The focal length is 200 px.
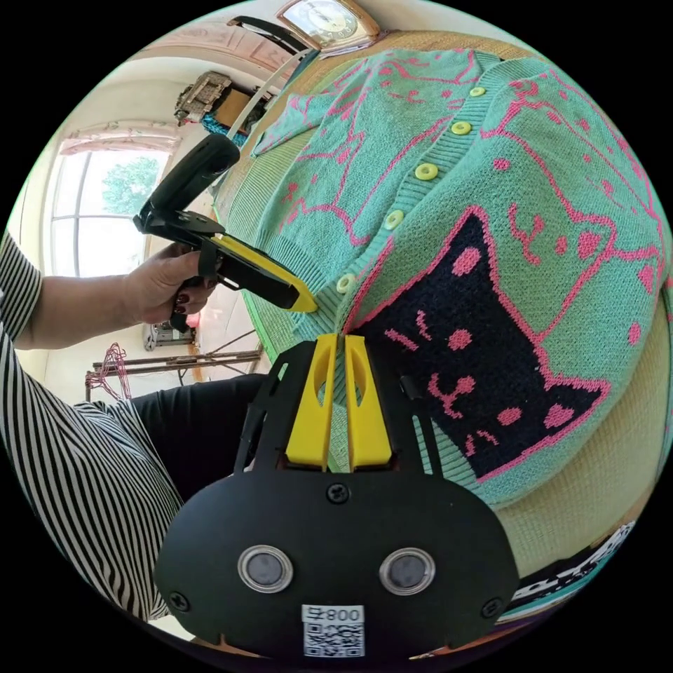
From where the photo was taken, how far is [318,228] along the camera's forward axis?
0.240 m

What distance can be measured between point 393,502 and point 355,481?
0.042 feet

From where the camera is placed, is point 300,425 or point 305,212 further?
point 305,212

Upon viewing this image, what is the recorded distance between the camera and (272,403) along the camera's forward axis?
2.95 inches

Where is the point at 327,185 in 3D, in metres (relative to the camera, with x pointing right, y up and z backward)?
(-0.017, 0.220, -0.224)

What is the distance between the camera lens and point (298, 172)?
0.816ft

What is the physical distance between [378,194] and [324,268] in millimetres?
108

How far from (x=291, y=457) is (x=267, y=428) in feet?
0.047

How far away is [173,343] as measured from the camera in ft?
9.212

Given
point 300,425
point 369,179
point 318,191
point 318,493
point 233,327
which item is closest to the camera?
point 318,493

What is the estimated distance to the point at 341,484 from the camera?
0.047 metres

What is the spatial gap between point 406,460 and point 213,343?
280.2 centimetres

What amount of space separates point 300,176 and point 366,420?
35.8cm

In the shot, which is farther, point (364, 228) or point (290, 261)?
point (290, 261)

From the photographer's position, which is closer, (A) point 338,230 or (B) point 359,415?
(B) point 359,415

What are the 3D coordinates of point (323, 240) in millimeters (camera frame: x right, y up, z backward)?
(-21, 132, -236)

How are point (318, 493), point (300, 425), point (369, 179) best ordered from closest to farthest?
point (318, 493) < point (300, 425) < point (369, 179)

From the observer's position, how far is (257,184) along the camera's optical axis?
0.377 meters

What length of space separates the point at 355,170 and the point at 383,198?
76mm

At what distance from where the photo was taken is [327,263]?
23.1 cm

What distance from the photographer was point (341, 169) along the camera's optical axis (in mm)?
205

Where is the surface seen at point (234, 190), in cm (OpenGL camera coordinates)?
(-34.9, 50.3, -47.8)

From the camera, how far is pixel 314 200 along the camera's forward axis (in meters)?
0.243
